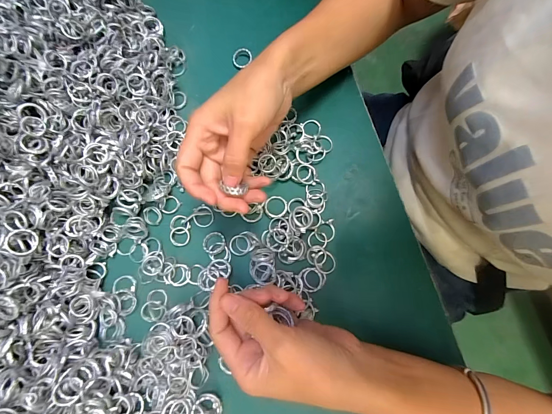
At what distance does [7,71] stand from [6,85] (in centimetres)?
1.7

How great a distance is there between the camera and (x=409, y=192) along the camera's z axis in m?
0.382

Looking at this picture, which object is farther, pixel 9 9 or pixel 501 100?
pixel 9 9

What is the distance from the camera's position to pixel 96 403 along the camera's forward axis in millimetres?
225

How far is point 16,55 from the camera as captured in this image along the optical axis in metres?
0.286

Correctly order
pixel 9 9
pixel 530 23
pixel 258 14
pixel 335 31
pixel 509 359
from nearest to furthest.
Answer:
1. pixel 530 23
2. pixel 335 31
3. pixel 9 9
4. pixel 258 14
5. pixel 509 359

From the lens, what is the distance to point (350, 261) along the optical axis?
287 millimetres

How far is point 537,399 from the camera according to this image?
23.1 cm

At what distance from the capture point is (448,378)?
0.211 meters

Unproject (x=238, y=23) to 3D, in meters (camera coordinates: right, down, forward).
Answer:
(-0.048, -0.239, 0.372)

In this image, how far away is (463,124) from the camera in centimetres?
22.4

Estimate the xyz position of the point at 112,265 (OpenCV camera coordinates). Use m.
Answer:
(-0.170, 0.061, 0.296)

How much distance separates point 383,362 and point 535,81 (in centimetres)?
20.9

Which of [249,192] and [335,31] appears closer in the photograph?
[249,192]

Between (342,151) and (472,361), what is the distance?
91.9 cm

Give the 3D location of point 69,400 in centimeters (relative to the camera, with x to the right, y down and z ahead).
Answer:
(-16.4, 15.3, 22.6)

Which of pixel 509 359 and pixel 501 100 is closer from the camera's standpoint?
pixel 501 100

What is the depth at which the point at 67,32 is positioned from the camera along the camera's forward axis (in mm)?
314

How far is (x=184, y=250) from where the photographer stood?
297 mm

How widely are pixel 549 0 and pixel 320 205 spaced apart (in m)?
0.211

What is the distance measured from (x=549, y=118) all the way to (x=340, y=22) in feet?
0.607

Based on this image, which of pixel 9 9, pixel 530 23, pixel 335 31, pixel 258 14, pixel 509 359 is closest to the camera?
pixel 530 23

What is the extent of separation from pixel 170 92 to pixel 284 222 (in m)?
0.199
